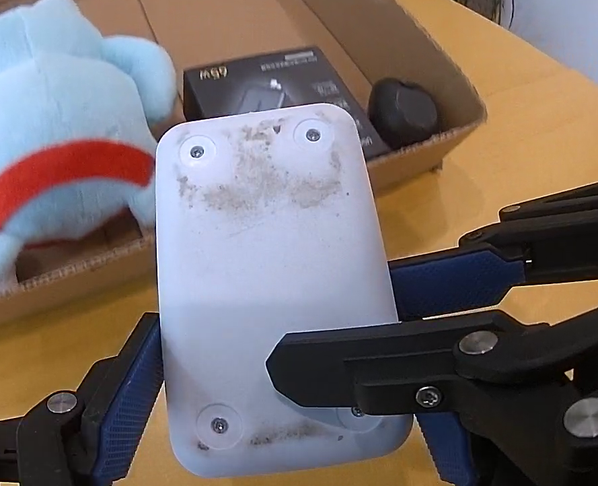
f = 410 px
- What distance is the box @ (412, 31) from the camera at?
- 30.2 centimeters
- What distance is the fuzzy light-blue plush toy @ (40, 133) from the camera at?
- 16.8 centimeters
- What distance is the table @ (532, 133) from the camera at?
- 38.8 centimeters
